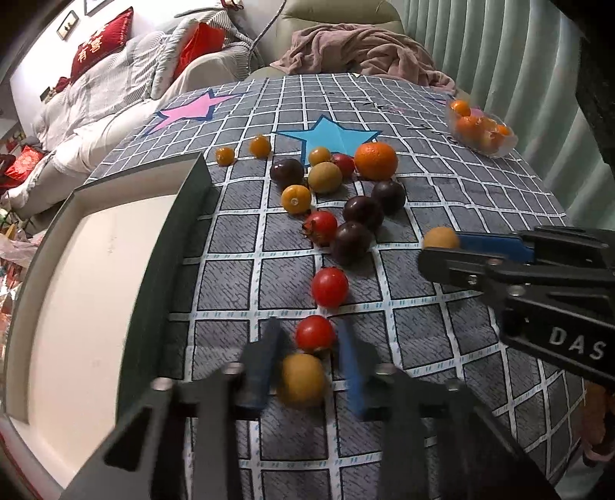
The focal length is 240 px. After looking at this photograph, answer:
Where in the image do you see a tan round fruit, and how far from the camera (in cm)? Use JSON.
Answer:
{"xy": [302, 379], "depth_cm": 9.3}

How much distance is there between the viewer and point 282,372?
0.10m

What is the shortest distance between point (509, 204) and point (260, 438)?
315 mm

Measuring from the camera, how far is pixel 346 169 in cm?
19.1

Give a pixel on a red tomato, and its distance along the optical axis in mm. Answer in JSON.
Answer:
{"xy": [315, 334], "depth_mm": 112}

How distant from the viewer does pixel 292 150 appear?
230mm

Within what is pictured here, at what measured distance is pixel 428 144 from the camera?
0.815ft

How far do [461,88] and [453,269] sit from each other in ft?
4.12

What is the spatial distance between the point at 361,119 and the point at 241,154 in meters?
0.18

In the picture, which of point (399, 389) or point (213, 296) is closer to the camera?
point (399, 389)

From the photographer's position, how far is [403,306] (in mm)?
134

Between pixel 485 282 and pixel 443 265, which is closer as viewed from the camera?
pixel 485 282

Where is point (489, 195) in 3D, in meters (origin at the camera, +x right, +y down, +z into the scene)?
(0.198, -0.075, 0.199)

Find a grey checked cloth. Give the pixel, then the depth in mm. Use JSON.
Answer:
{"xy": [442, 162], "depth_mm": 225}

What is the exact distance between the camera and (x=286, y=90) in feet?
1.23

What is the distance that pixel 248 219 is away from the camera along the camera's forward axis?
0.576ft

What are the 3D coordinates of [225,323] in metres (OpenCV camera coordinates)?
(-0.050, 0.035, 0.129)

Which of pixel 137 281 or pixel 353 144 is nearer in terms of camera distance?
pixel 137 281

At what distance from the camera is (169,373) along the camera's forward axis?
4.35 inches

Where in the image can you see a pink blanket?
(361, 50)

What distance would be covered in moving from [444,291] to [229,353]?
0.458 feet
